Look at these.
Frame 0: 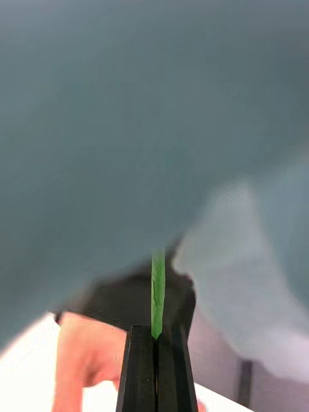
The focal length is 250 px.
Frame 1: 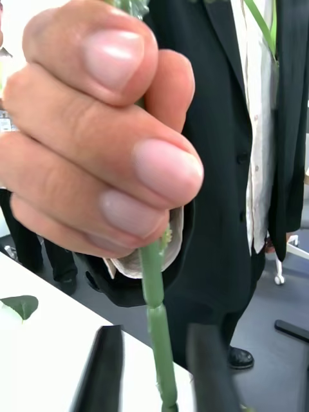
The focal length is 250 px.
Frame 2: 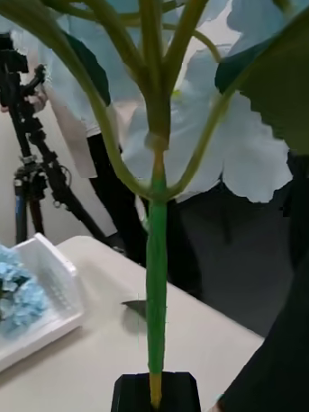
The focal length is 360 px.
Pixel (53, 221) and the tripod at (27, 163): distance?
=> Approx. 130.3 cm
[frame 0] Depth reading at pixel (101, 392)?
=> Approx. 42.9 cm
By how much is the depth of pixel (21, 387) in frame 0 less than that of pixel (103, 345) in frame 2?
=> 19.3 cm
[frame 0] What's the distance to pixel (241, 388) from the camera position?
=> Approx. 43.9 cm
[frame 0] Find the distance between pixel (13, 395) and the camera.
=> Approx. 42.1 cm
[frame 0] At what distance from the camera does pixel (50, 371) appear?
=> Approx. 45.7 cm
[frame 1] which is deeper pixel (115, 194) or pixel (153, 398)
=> Pixel (153, 398)
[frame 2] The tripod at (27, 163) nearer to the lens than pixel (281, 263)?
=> Yep
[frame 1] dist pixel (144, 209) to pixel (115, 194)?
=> Approx. 1.1 cm
